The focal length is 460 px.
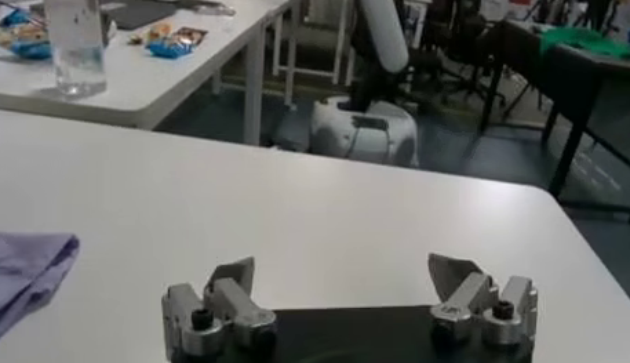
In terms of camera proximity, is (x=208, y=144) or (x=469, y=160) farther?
(x=469, y=160)

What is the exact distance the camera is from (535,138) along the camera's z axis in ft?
10.436

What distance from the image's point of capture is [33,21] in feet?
3.275

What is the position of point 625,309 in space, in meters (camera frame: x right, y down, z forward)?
(0.287, 0.119, 0.394)

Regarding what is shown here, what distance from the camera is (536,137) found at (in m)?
3.214

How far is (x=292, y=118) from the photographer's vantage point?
118.42 inches

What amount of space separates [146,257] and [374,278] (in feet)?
0.651

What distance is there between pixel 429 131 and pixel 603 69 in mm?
1314

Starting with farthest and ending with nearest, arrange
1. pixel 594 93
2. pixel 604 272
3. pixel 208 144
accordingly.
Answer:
pixel 594 93 → pixel 208 144 → pixel 604 272

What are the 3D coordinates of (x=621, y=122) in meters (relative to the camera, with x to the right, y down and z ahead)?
(1.557, -0.303, 2.201)

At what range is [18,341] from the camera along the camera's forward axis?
0.313 m

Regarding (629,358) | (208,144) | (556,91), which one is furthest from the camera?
(556,91)

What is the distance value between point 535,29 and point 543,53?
253 millimetres

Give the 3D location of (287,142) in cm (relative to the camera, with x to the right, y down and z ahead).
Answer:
(-14.7, -21.1, 255.6)

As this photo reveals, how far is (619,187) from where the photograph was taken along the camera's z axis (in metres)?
2.551

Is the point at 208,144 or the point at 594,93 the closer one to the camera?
the point at 208,144

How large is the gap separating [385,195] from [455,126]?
2.842 m

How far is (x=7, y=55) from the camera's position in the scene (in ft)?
2.820

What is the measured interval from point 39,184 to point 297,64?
3.694 metres

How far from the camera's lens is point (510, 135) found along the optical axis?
3156mm

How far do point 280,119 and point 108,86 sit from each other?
219.7cm

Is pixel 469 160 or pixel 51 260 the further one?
pixel 469 160

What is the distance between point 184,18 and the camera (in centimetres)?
138.1
